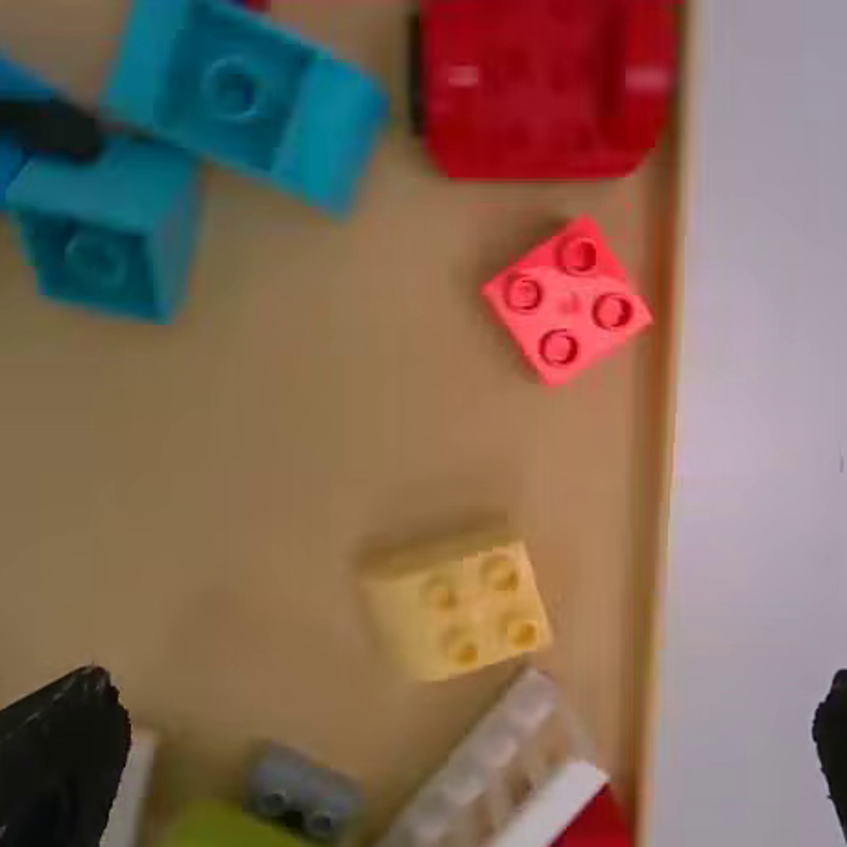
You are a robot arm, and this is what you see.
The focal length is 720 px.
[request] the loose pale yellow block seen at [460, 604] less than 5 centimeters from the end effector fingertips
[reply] no
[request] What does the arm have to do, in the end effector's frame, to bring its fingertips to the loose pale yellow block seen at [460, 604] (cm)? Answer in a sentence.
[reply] It's 0.2 centimeters to the left, 5.1 centimeters down and 8.7 centimeters forward.
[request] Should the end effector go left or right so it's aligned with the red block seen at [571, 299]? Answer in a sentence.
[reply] The side of the gripper that the red block seen at [571, 299] is on is the right.
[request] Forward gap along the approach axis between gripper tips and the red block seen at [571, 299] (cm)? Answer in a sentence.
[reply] Along the tool axis, the red block seen at [571, 299] sits beyond the tool tip by 10.9 centimeters.
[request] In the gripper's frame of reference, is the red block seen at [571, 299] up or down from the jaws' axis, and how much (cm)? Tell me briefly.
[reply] You'd move 2.7 centimeters up.
